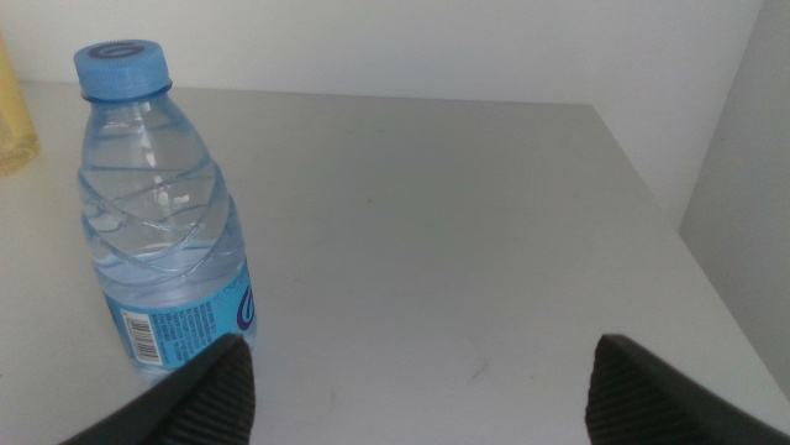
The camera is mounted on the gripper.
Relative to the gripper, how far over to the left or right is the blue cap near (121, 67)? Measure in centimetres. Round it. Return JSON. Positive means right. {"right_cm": -11}
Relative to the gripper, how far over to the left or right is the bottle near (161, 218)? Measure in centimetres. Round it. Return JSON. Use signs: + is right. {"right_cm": -10}
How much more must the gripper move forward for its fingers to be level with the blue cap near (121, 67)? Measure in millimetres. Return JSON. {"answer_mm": 107}
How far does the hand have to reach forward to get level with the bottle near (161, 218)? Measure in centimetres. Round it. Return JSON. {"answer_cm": 11}
